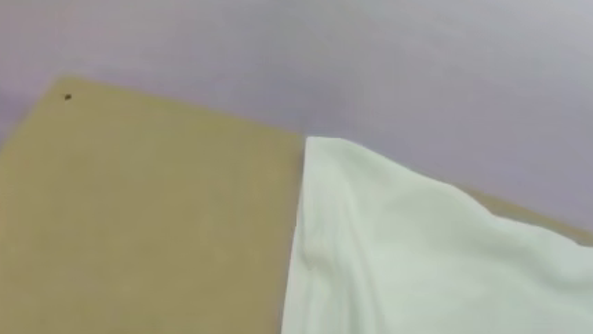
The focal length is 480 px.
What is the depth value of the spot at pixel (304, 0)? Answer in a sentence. The depth is 44.5 centimeters.
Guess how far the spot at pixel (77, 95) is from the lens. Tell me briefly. Estimated at 39.4 centimeters.
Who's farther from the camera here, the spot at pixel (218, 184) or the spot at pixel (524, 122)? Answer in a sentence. The spot at pixel (524, 122) is farther.
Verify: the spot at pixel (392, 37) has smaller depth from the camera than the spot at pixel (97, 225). nope
